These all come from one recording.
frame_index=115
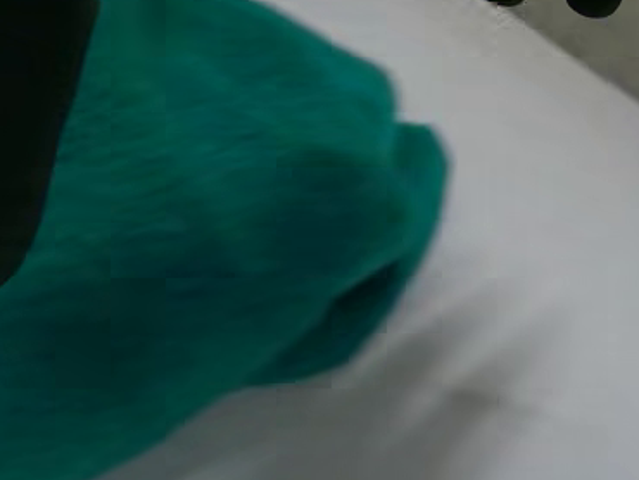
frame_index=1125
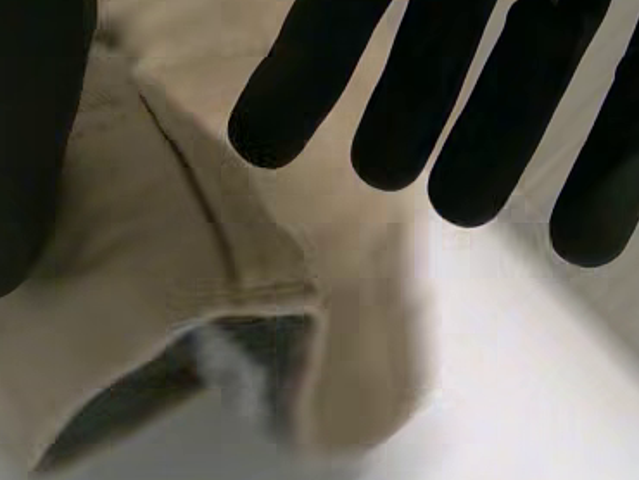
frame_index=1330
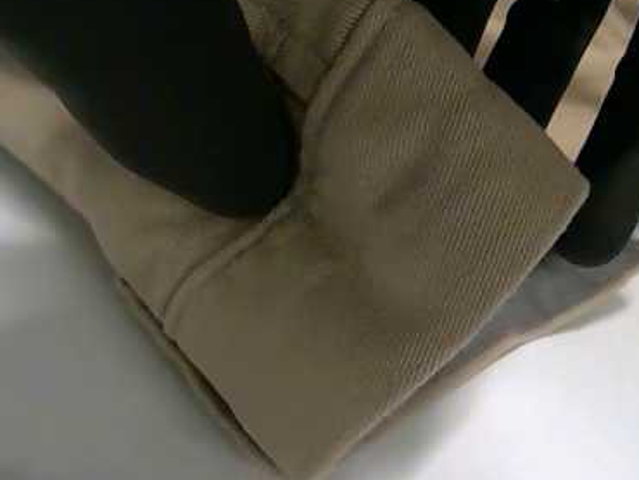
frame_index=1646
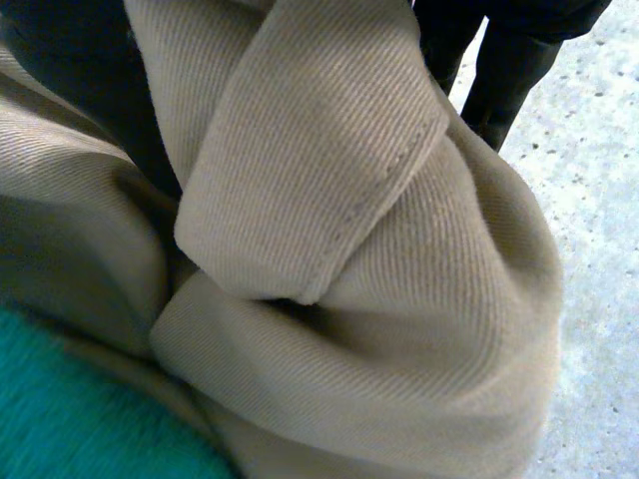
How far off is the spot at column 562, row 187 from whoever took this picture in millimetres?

467mm.

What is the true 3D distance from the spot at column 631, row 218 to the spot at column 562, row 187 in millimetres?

83mm.

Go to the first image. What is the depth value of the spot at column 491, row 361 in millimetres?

274mm.

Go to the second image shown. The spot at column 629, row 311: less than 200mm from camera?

No.

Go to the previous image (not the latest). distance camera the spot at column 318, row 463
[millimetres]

115mm.

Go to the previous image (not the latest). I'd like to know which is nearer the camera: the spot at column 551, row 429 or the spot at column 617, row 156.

The spot at column 617, row 156.

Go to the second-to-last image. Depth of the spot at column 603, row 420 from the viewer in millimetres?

235mm.

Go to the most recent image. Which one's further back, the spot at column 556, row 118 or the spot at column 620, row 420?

The spot at column 556, row 118.

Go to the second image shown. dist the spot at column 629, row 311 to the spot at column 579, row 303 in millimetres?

44mm.

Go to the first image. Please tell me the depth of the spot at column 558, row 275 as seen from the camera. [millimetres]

344mm.

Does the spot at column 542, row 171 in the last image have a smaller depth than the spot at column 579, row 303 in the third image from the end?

Yes.

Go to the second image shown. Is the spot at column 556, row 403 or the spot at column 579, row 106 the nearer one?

The spot at column 556, row 403.

